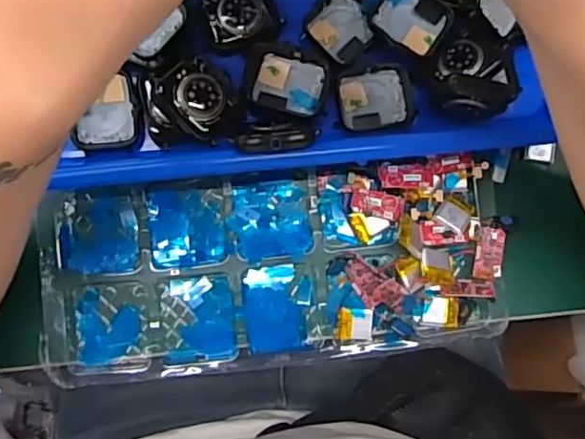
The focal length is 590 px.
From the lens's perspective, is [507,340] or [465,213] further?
[507,340]

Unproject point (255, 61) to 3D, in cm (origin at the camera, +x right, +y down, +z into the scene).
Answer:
(-2.0, -8.8, 32.8)

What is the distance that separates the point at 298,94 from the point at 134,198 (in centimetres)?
11.0

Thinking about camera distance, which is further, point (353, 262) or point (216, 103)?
point (353, 262)

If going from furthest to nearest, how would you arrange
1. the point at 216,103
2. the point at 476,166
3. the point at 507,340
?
the point at 507,340
the point at 476,166
the point at 216,103

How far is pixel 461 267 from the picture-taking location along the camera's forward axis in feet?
1.150

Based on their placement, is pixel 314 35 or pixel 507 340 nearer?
pixel 314 35

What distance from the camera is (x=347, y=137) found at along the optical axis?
0.337m

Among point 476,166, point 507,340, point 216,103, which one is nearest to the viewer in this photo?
point 216,103

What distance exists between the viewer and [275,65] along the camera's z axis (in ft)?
1.070

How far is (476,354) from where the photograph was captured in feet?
1.854

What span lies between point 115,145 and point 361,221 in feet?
0.476

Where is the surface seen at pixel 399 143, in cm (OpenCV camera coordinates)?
(6.2, -4.4, 33.8)

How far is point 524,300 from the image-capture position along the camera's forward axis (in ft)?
1.229

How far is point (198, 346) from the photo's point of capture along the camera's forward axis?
340mm

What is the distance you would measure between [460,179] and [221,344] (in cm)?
17.0

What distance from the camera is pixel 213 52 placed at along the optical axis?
32.0 cm

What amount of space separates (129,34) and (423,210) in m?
0.226

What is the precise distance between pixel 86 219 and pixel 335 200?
145mm

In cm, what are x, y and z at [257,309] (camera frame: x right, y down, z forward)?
(-2.0, 5.2, 33.9)

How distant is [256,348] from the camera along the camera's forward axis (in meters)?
0.337

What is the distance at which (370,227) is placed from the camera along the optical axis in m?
0.342

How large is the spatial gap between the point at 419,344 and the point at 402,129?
12.5 cm
